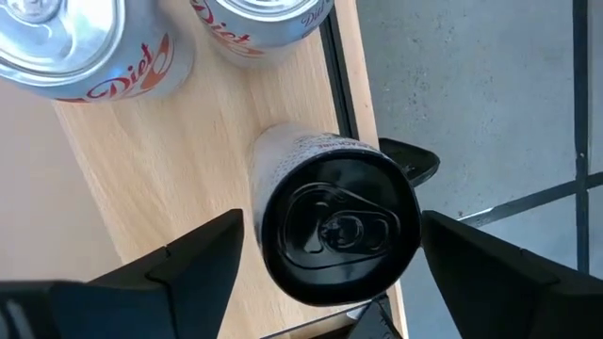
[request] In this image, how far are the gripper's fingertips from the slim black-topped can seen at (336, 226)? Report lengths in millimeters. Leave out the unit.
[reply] 15
